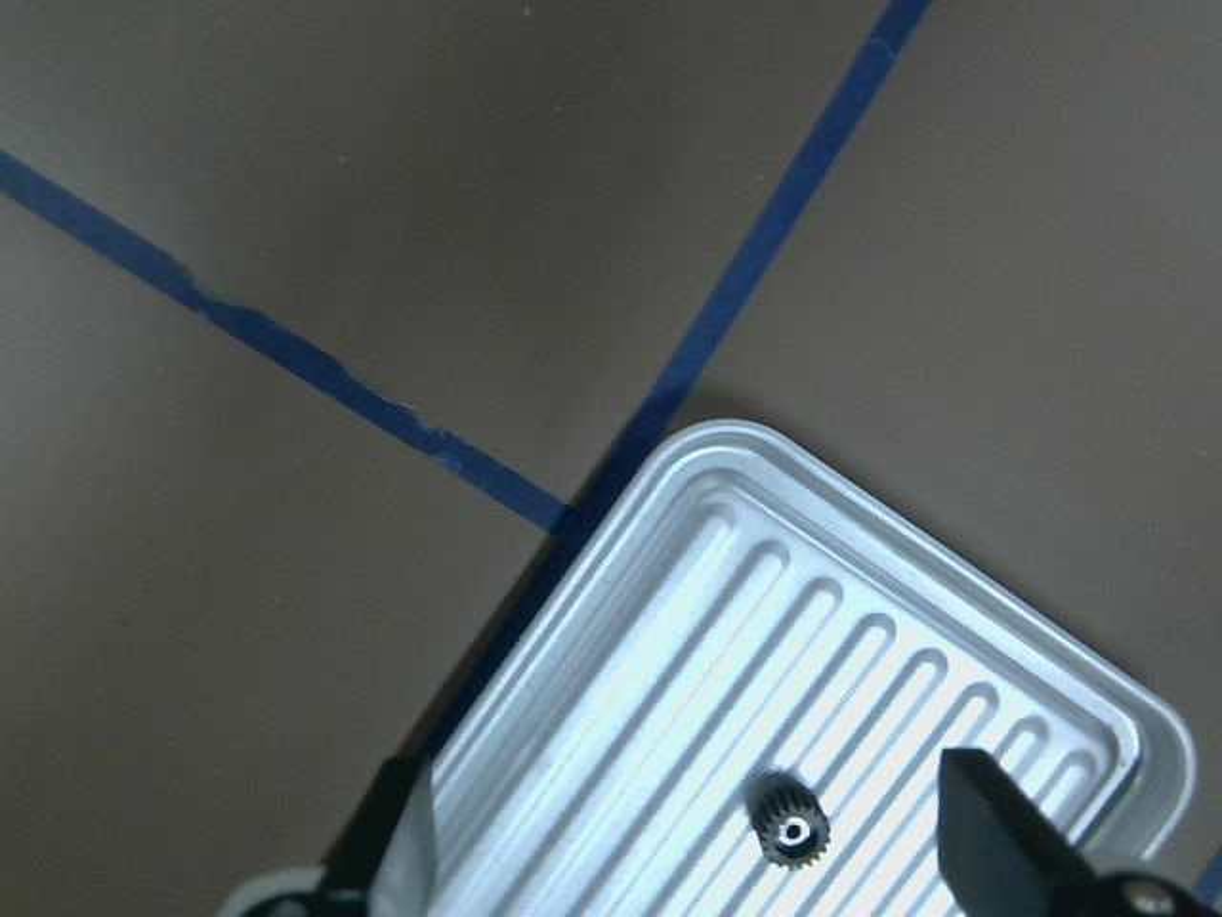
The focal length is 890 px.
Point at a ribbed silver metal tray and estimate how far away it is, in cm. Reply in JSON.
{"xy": [753, 619], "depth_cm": 26.2}
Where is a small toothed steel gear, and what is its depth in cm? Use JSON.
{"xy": [791, 826], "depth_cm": 26.2}
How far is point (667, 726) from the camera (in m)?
0.264
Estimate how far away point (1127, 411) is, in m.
0.262
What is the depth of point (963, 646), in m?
0.266
